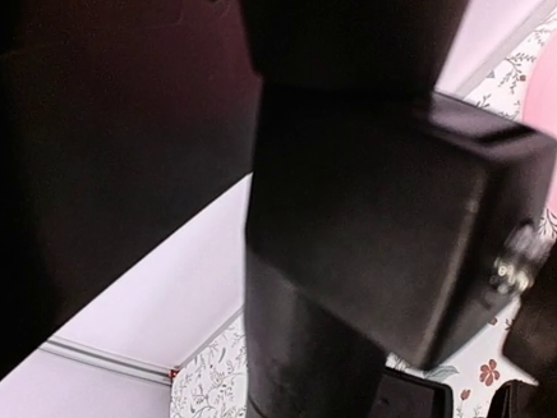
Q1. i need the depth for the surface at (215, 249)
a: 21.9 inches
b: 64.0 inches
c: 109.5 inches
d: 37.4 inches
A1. a

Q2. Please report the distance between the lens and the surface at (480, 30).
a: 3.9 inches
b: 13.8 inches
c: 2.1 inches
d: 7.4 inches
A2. b

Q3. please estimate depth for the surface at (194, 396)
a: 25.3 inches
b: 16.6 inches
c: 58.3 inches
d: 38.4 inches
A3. a

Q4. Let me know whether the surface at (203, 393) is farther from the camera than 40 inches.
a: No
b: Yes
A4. a

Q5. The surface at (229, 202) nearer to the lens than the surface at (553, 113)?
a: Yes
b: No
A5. b

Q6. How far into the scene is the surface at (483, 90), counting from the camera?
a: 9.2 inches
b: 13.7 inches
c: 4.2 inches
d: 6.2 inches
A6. b

